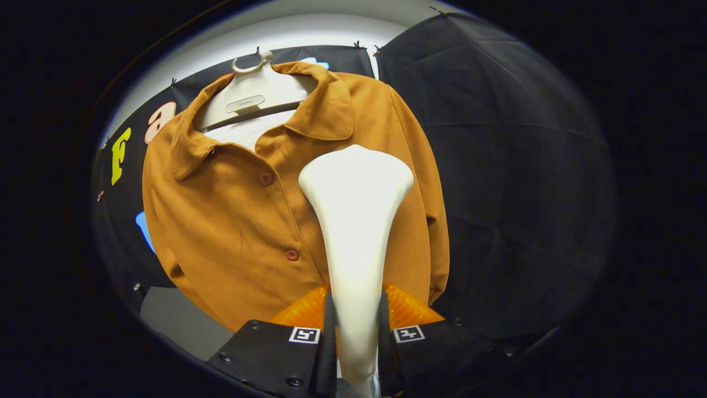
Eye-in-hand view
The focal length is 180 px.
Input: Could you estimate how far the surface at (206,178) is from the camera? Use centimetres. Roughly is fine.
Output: 14 centimetres
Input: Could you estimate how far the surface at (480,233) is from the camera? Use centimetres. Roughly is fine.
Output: 51 centimetres
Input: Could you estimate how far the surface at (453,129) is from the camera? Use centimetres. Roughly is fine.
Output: 55 centimetres
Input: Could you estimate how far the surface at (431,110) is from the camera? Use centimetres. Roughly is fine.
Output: 61 centimetres
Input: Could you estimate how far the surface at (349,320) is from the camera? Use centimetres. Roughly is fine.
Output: 10 centimetres
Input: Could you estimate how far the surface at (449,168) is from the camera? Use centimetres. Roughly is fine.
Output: 61 centimetres
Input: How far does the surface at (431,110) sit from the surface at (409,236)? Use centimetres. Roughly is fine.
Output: 68 centimetres
